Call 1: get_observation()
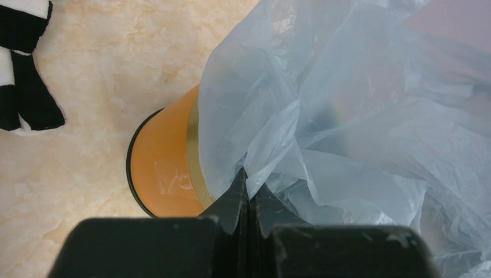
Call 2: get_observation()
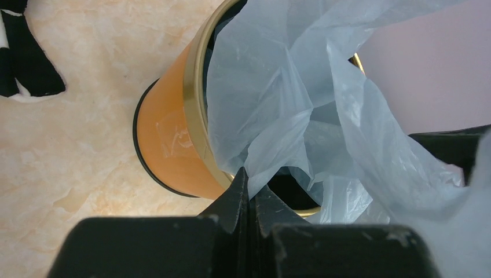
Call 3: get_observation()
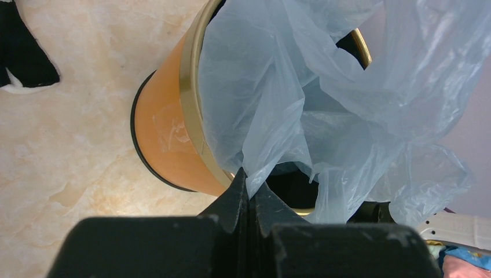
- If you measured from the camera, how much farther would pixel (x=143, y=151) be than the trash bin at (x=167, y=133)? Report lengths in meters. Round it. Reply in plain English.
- Subtracting the depth of the trash bin at (x=167, y=133) from that of pixel (x=143, y=151) gives 0.13 m.
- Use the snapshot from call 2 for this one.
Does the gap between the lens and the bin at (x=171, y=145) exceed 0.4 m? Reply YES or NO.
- NO.
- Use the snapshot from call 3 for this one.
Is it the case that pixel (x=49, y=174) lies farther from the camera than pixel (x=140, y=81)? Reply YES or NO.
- NO.
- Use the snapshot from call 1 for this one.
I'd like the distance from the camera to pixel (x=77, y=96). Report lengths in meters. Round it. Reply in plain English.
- The camera's distance to pixel (x=77, y=96) comes out to 0.39 m.
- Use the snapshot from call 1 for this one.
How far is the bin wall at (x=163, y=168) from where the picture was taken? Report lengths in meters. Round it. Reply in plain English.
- As far as I can tell, the bin wall at (x=163, y=168) is 0.29 m from the camera.
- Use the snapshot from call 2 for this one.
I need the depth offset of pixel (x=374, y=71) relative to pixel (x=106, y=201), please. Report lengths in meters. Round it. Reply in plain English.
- Subtracting the depth of pixel (x=106, y=201) from that of pixel (x=374, y=71) gives 0.43 m.
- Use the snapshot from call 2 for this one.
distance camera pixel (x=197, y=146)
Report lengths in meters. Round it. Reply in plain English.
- The scene depth at pixel (x=197, y=146) is 0.20 m.
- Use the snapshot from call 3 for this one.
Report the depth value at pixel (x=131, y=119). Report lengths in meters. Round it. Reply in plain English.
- The estimated depth of pixel (x=131, y=119) from the camera is 0.39 m.
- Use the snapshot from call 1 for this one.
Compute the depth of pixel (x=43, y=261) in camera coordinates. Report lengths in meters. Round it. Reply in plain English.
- Measured from the camera, pixel (x=43, y=261) is 0.34 m away.
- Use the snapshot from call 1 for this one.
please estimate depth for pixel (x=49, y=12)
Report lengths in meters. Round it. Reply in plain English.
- Pixel (x=49, y=12) lies at roughly 0.35 m from the camera.
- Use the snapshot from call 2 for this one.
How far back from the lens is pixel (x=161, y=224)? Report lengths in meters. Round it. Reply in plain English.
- From the lens, pixel (x=161, y=224) is about 0.03 m away.
